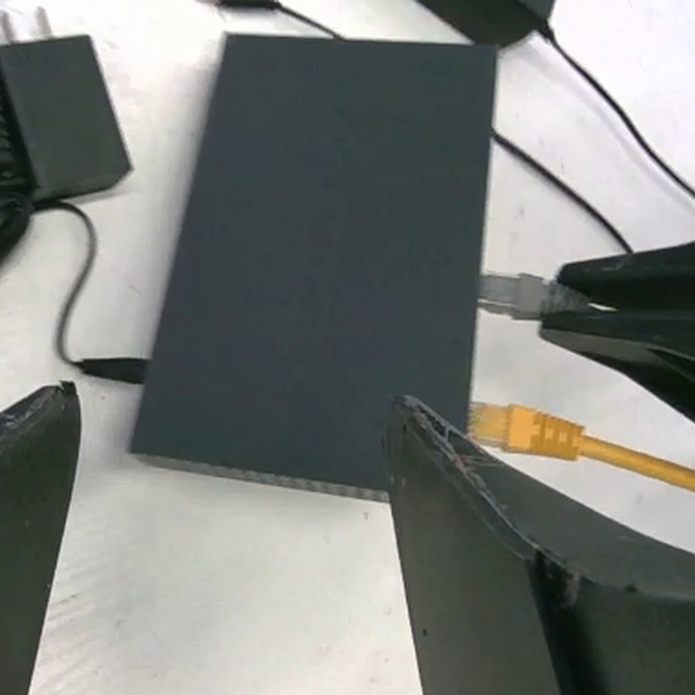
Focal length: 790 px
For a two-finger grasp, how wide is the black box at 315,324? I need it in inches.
My estimate is 3.9 in.

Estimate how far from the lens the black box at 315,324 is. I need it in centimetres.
24.8 cm, roughly.

